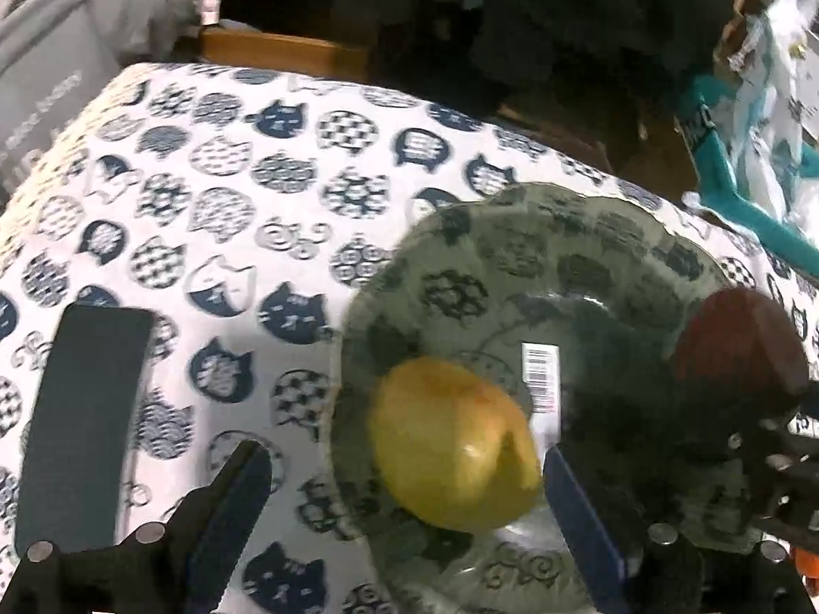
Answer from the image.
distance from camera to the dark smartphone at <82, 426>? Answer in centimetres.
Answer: 17.7 centimetres.
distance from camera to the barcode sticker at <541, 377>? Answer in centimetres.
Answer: 22.9 centimetres.
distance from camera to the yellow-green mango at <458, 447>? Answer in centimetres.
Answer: 14.6 centimetres.
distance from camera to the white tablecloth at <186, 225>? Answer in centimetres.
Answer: 24.0 centimetres.
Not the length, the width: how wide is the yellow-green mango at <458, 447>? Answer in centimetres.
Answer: 6.3 centimetres.
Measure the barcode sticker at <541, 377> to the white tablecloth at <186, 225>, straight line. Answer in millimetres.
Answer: 235 millimetres.
